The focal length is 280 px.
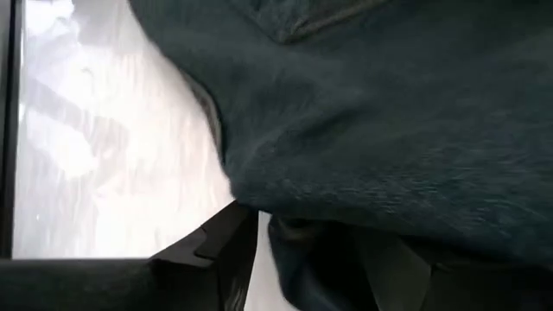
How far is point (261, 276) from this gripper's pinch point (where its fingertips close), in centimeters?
6.2

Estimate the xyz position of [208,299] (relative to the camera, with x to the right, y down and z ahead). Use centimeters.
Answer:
(-1.6, 3.3, 6.4)

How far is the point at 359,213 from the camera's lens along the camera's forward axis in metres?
0.076

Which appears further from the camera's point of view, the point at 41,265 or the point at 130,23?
the point at 130,23

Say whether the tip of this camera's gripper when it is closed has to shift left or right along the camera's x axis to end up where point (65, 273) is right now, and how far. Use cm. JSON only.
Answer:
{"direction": "left", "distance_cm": 3.7}

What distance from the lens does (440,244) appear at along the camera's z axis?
0.213 ft

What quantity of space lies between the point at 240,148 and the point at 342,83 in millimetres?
57

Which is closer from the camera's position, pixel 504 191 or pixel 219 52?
pixel 504 191

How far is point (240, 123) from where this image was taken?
14.4 cm

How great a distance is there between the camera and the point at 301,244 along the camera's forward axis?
12.1 centimetres

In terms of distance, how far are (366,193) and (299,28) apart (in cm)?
10.4

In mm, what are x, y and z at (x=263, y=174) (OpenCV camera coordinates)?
(-4, 6, 93)

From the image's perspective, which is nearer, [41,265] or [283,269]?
[41,265]

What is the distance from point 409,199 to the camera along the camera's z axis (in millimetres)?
69

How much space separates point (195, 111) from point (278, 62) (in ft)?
0.251

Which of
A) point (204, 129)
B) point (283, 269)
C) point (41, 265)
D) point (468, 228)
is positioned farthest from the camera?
point (204, 129)

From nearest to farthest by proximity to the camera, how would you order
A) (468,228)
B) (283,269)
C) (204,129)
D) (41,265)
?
(41,265)
(468,228)
(283,269)
(204,129)

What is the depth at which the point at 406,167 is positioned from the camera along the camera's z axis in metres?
0.077

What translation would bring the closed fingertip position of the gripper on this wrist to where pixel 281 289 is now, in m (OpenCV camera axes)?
(-0.008, 0.047, 0.028)

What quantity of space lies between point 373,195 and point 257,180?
0.120 feet

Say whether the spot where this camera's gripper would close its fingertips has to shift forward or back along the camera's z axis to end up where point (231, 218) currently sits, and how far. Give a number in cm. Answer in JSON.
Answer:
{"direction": "back", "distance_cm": 2.8}

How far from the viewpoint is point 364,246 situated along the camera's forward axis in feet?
0.335

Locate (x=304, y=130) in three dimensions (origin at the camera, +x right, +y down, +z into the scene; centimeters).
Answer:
(1.1, -1.0, 10.6)

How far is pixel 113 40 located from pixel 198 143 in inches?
5.14

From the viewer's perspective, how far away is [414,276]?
0.070 metres

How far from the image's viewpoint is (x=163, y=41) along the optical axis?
0.175 meters

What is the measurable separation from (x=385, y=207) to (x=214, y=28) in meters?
0.145
